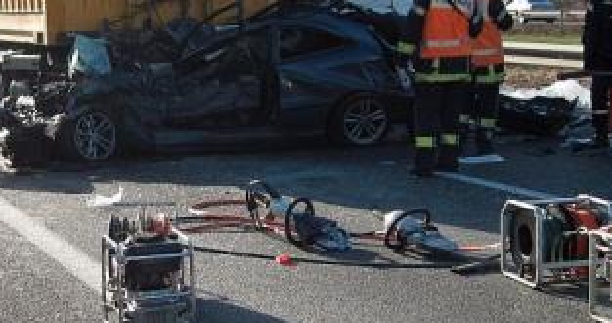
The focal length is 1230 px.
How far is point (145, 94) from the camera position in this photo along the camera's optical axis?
38.0 ft

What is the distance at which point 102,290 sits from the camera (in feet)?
19.2

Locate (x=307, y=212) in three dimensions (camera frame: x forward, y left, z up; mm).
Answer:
(7525, -10, -308)

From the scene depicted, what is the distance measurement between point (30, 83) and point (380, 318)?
8253 mm

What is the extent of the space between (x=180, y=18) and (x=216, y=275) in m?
6.21

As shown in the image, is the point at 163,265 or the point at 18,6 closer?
the point at 163,265

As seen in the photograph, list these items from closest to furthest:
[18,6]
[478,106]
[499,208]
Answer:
[499,208], [478,106], [18,6]

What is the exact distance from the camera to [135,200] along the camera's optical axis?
30.8ft

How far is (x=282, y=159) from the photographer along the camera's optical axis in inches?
449

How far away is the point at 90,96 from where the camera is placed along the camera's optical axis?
11.3 m

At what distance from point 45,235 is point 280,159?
3794 millimetres

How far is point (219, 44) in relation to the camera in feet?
39.0

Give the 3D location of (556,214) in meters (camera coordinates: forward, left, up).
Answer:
(6.32, -1.25, -0.26)

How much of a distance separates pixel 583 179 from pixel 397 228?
10.2 feet

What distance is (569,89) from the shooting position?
15.2m

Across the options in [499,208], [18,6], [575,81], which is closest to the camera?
[499,208]

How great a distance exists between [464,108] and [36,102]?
13.4 feet

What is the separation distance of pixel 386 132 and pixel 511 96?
1.69 meters

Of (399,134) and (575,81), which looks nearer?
(399,134)

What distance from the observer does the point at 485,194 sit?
911cm

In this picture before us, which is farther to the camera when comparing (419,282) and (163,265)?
(419,282)

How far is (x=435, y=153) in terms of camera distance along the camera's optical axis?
10016 millimetres

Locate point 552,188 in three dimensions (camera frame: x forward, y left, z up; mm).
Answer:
(9390, -1830, -200)
